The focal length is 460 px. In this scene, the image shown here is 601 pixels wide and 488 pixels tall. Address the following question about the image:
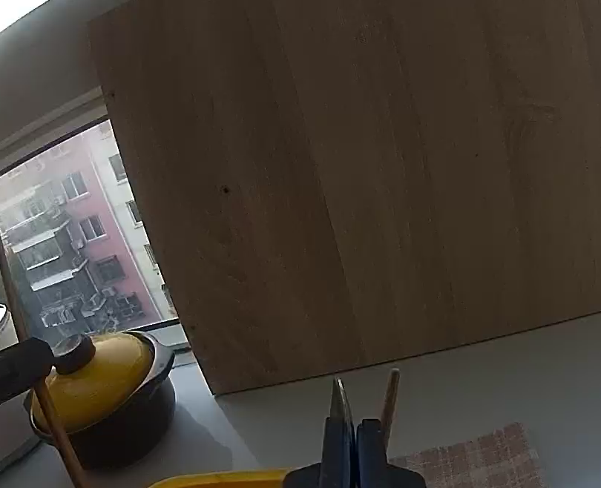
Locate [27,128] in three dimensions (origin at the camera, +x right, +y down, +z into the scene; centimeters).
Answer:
(-30.7, -13.9, 43.6)

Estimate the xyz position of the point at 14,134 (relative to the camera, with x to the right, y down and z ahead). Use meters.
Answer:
(-0.327, -0.136, 0.439)

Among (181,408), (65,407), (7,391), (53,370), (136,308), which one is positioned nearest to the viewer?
(7,391)

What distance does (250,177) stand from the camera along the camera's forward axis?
400 millimetres

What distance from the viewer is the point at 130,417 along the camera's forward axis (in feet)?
1.255

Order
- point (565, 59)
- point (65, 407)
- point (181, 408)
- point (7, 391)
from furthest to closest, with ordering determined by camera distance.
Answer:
point (181, 408)
point (65, 407)
point (565, 59)
point (7, 391)

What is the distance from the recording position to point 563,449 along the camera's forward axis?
0.920 ft

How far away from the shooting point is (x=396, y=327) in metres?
0.431

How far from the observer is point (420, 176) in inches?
15.25

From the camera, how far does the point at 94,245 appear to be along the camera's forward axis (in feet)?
1.909

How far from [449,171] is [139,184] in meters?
0.282

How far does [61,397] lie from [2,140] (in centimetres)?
29.8

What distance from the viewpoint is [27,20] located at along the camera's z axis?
1.290 ft

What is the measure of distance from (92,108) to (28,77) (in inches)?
3.46

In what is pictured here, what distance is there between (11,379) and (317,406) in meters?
0.308

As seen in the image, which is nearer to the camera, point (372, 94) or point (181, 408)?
point (372, 94)

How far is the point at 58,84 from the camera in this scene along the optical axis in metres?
0.413

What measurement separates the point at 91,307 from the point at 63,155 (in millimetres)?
226

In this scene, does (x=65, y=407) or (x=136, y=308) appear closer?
(x=65, y=407)

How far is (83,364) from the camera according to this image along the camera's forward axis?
40.5 cm

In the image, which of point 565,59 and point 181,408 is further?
point 181,408

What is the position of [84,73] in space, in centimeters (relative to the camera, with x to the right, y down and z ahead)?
(-22.1, -18.0, 40.8)

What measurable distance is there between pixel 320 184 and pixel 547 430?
283mm
